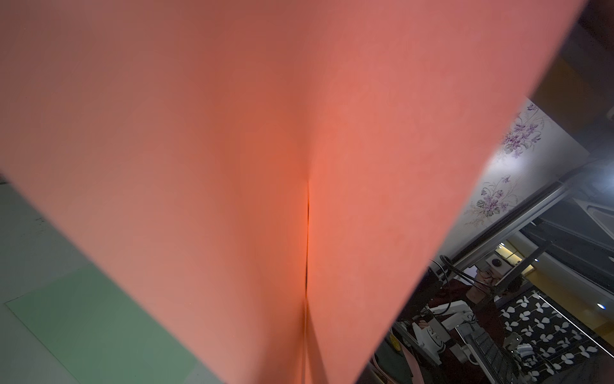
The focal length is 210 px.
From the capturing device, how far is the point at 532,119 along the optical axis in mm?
612

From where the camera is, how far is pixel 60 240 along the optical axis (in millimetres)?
444

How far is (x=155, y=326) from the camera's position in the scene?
452mm

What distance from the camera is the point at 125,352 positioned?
1.296 feet

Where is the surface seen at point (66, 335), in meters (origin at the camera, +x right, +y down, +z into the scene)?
(-0.399, 0.230, 0.360)

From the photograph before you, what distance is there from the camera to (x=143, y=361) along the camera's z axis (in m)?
0.403

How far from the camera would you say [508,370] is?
62.7 cm

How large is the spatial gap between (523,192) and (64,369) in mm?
1116

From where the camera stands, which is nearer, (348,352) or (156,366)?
(348,352)

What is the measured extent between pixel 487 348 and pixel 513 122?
62.1 cm

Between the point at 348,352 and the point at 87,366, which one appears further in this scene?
the point at 87,366

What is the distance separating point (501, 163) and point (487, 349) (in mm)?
510

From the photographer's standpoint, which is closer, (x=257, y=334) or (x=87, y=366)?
(x=257, y=334)

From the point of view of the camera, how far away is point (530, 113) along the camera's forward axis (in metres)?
0.611

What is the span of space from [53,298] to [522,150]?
115.5 centimetres

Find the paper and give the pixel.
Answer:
[233,166]

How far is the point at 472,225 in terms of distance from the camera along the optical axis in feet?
2.294

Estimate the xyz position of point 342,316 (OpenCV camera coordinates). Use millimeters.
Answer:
(20, 60, 109)
